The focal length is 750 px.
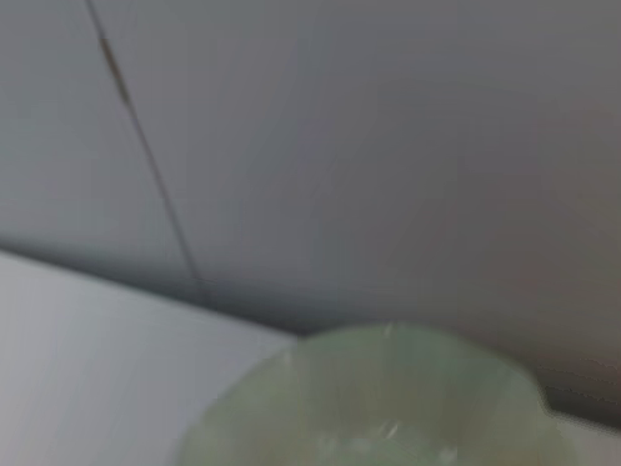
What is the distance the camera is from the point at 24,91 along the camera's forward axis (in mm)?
533

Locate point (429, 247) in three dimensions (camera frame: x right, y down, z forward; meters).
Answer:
(0.072, 0.009, 0.457)

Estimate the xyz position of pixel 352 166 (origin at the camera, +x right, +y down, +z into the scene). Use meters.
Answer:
(0.025, -0.039, 0.441)

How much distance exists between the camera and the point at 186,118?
1.569ft

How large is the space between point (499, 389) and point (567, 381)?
8.2 centimetres

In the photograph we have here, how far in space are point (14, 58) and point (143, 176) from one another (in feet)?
0.37

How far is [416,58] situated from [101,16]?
0.644ft

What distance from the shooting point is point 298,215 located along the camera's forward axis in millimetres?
490

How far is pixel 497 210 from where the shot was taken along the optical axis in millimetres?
415

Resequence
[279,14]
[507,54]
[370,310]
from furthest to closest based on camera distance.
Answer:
1. [370,310]
2. [279,14]
3. [507,54]

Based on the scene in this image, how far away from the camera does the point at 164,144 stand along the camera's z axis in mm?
504

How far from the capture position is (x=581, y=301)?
0.43 metres

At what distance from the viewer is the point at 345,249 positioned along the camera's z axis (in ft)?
1.61

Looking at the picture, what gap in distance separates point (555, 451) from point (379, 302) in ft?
0.53

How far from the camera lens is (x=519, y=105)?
0.37m

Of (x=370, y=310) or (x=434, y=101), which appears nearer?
(x=434, y=101)

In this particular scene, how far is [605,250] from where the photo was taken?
0.40m

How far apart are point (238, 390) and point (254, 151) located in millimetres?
146

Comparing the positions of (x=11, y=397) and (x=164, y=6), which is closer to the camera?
(x=164, y=6)

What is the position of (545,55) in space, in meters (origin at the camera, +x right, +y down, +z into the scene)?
(0.105, -0.079, 0.346)

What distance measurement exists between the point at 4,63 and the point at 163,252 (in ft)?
0.57

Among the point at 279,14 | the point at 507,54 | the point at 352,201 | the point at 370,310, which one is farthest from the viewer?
the point at 370,310

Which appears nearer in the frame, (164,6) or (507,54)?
(507,54)
